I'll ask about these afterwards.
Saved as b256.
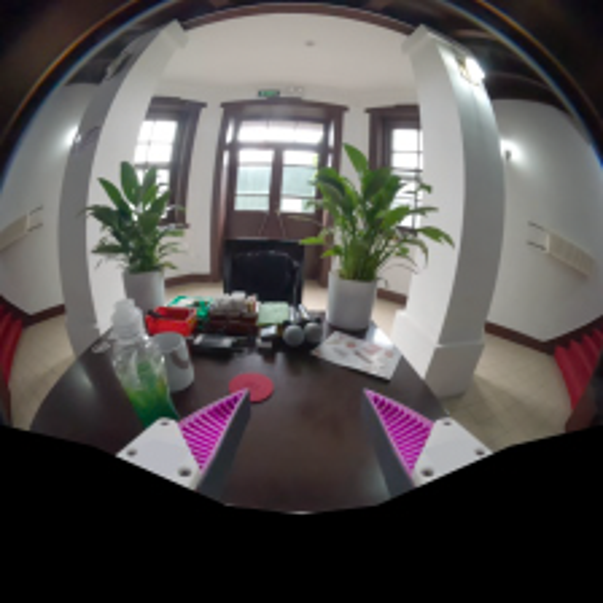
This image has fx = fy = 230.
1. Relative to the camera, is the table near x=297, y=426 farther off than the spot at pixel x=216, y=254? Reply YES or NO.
NO.
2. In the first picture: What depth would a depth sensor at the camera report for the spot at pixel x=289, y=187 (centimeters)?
Approx. 332.1 cm.
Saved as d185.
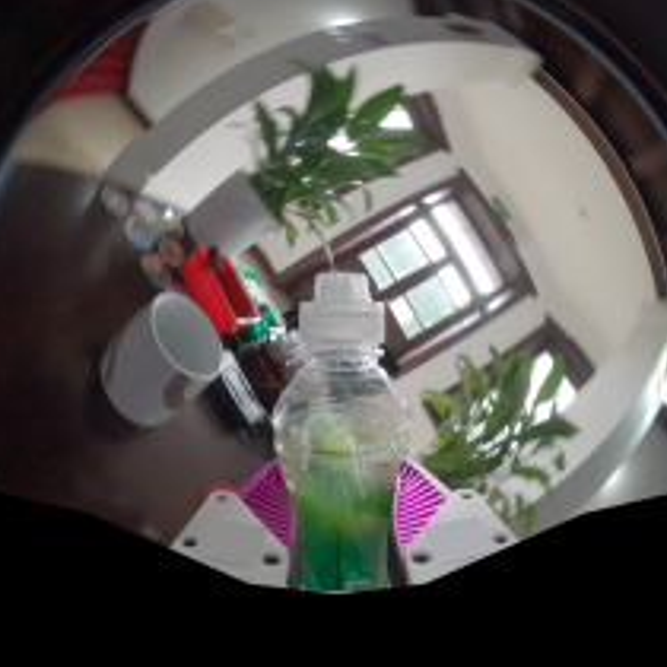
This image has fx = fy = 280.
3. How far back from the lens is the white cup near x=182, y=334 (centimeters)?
Approx. 23.9 cm.
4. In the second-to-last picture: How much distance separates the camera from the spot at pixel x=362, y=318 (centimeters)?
Approx. 70.4 cm.
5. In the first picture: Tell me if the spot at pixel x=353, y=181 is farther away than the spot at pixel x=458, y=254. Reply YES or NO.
YES.
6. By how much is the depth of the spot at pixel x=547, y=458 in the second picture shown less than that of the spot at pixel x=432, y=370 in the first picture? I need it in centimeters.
29.7 cm.
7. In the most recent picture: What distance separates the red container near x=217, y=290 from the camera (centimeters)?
Approx. 37.8 cm.
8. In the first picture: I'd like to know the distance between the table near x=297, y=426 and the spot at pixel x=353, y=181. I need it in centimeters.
Approx. 338.6 cm.
